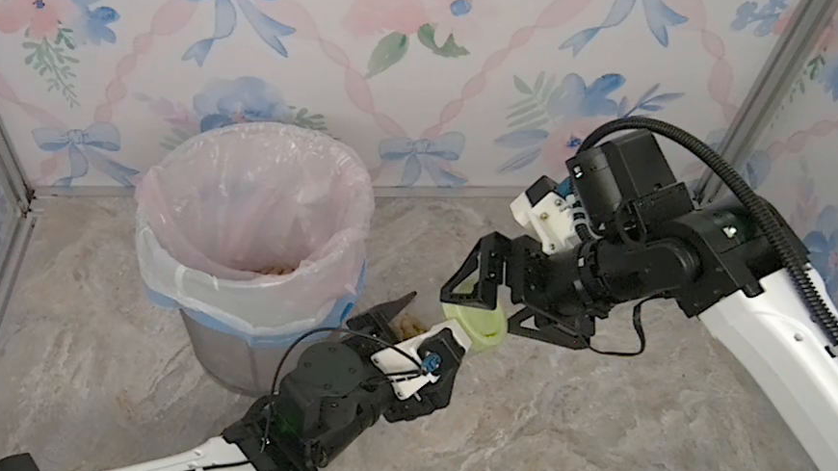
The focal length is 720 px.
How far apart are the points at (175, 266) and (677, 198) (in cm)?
48.5
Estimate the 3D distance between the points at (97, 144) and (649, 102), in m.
0.893
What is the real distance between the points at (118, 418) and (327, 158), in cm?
44.6
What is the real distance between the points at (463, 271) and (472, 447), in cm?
37.5
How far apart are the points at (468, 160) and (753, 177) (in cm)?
45.5
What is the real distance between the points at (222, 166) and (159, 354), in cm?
29.9
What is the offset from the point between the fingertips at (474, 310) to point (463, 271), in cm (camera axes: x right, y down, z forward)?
-2.0, -3.9, -5.0
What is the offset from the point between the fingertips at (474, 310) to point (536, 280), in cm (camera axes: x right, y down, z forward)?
3.5, -3.1, -9.2
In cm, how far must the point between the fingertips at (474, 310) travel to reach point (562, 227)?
11.8
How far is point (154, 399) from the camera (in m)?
0.989
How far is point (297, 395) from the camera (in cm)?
59.6
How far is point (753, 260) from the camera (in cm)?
47.2
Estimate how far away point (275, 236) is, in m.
1.017
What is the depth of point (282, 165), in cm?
92.1
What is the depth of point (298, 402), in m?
0.593
